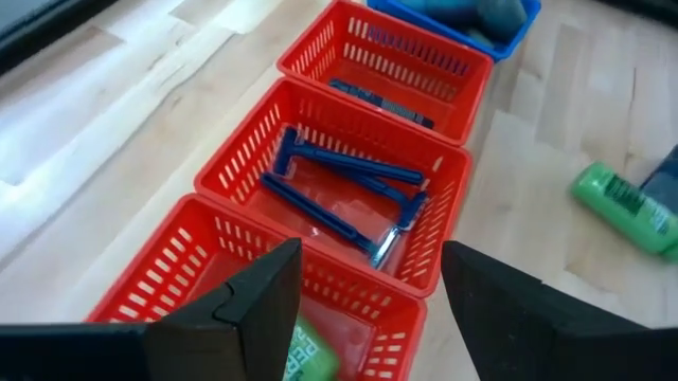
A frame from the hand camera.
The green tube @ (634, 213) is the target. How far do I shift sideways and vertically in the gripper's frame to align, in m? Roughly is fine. To line the gripper up with the green tube @ (634, 213) in its own frame, it should move 0.22 meters right and 0.05 meters down.
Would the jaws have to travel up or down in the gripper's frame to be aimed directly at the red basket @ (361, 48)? To aim directly at the red basket @ (361, 48), the end effector must shift, in its own frame, up.
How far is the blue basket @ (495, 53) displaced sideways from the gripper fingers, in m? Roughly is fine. Lining my fingers up with the blue basket @ (495, 53) takes a sideways move of 0.12 meters right.
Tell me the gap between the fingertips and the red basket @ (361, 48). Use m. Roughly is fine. The red basket @ (361, 48) sits 0.27 meters from the gripper's fingertips.
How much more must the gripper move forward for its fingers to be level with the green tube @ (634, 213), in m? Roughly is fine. For the fingertips to be even with the green tube @ (634, 213), the arm must advance 0.15 meters.
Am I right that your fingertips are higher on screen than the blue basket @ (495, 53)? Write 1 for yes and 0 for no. 0.
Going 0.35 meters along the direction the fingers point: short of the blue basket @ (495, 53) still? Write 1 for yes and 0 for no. 0
